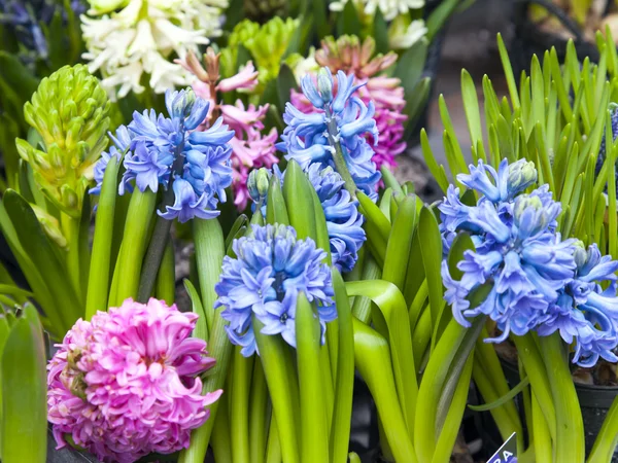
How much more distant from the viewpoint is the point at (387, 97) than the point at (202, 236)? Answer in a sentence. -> The point at (387, 97) sits 26.0 centimeters further back.
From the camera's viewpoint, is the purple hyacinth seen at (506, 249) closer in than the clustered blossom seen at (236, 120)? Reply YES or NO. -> YES.
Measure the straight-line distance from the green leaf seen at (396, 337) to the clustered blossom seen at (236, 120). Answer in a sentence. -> It's about 27.6 centimeters.
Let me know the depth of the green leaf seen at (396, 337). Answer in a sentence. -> The depth is 71.2 centimeters.
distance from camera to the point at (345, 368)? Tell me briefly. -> About 68.2 centimeters.
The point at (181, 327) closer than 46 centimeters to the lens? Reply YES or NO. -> NO.
